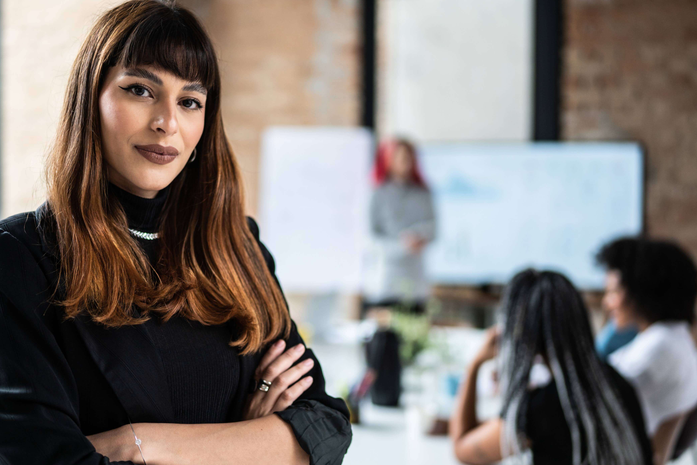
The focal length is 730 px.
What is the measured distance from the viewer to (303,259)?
5.18 m

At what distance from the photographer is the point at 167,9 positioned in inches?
45.1

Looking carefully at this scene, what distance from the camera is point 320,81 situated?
17.4 ft

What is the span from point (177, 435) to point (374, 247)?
12.8ft

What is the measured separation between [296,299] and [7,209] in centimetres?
212

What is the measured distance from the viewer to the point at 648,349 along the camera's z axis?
247 centimetres

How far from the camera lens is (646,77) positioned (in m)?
4.75

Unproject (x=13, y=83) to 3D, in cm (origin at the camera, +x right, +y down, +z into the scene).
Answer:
(-222, -99, 472)

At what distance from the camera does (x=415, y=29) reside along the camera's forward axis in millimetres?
6499

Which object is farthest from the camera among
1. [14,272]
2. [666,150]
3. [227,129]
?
[666,150]

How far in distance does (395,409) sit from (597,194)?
111 inches

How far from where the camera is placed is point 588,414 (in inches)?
69.9

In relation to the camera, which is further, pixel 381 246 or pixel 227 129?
pixel 381 246

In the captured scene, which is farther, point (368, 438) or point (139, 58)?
point (368, 438)

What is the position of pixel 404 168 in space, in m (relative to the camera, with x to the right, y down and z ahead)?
(0.36, -0.42, 4.74)

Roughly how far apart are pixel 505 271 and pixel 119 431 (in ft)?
13.5

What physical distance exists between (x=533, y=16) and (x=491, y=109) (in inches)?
60.6

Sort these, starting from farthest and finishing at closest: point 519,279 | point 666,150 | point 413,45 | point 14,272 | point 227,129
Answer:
1. point 413,45
2. point 666,150
3. point 519,279
4. point 227,129
5. point 14,272

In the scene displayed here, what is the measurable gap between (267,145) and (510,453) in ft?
12.4

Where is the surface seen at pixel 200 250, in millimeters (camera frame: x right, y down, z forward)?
(-256, 32, 1249)

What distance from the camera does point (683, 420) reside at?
2543 mm

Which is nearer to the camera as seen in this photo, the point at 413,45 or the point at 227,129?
the point at 227,129

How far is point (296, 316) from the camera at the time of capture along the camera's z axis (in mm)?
5578
